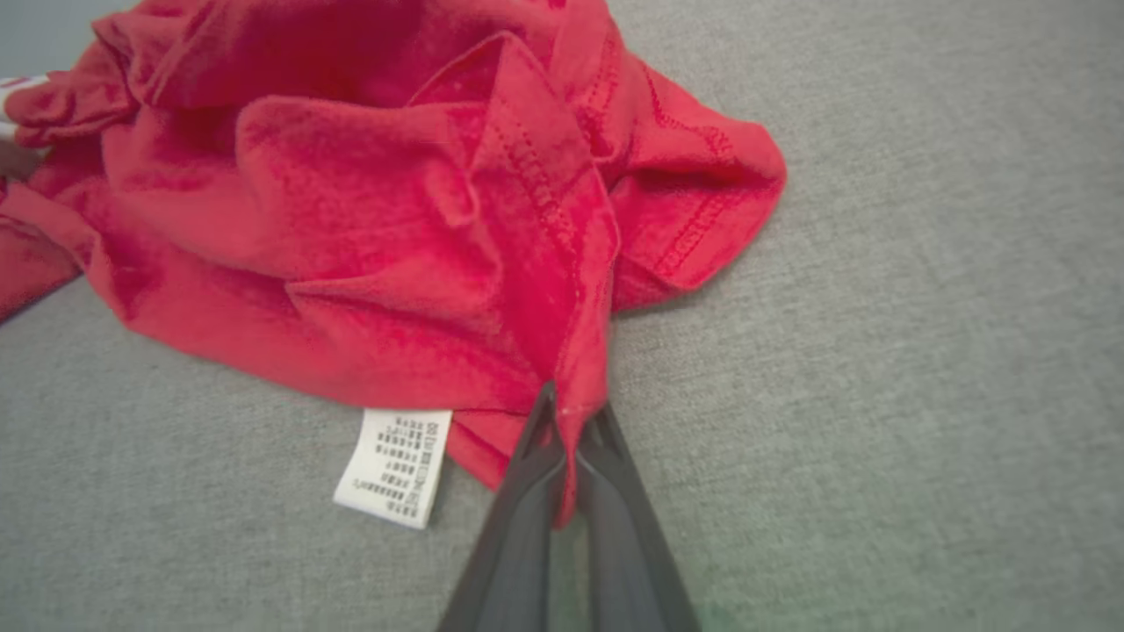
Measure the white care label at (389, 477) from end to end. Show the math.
Physical span: about 2.4 cm
Endpoints: (378, 517), (409, 411)
Span in pixels = sqrt((409 - 378)^2 + (517 - 411)^2) = 110 px
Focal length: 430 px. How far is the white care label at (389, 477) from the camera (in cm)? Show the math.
Depth = focal length * physical span / span in pixels = 430 * 2.4 / 110 = 9.4 cm
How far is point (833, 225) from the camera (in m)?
0.106
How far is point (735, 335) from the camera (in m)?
0.100
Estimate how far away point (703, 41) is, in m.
0.151
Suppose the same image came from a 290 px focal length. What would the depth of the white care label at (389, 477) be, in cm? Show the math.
Depth = focal length * physical span / span in pixels = 290 * 2.4 / 110 = 6.3 cm
